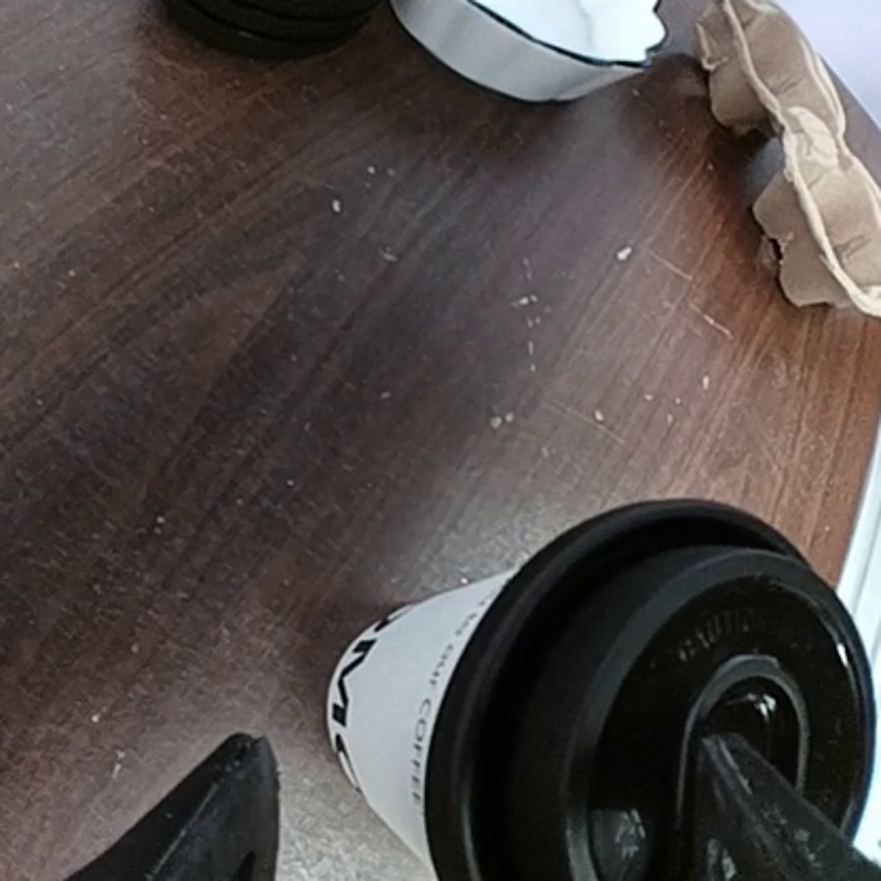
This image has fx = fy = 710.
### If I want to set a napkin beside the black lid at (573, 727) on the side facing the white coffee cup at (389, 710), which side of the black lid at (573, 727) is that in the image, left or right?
Left

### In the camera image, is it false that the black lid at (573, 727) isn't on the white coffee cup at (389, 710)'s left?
No

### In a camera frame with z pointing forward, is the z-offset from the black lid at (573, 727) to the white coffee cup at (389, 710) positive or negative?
Positive

